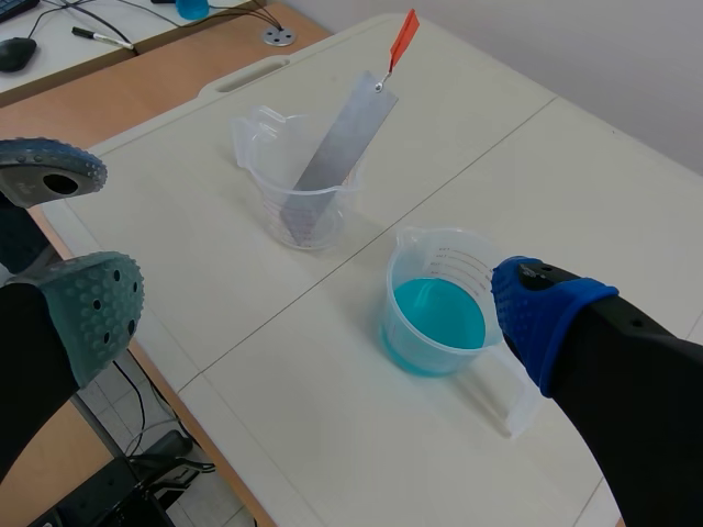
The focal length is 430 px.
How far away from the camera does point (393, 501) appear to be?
0.28m

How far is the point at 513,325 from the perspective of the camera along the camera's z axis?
104 millimetres

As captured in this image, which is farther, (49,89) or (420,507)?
(49,89)

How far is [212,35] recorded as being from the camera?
0.92 metres

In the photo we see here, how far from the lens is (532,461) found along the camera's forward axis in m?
0.30

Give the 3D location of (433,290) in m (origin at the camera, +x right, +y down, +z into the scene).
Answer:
(0.060, 0.023, 0.341)

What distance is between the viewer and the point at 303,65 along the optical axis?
0.53m

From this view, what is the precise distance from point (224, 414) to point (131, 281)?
22.8cm

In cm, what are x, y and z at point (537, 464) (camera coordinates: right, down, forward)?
(12.8, 14.5, 30.2)

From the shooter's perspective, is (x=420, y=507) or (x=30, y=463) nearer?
(x=420, y=507)

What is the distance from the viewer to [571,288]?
88 millimetres

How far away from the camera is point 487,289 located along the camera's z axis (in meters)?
0.32

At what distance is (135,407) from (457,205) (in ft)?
2.69

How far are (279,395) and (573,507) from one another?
21.7 cm

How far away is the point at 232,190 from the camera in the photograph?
417mm

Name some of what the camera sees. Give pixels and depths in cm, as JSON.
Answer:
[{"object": "plate", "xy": [334, 158], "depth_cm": 35.3}, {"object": "wooden desk", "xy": [99, 82], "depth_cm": 81.3}]

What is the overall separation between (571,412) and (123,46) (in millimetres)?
1034

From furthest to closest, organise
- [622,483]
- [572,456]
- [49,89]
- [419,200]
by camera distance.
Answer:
[49,89]
[419,200]
[572,456]
[622,483]
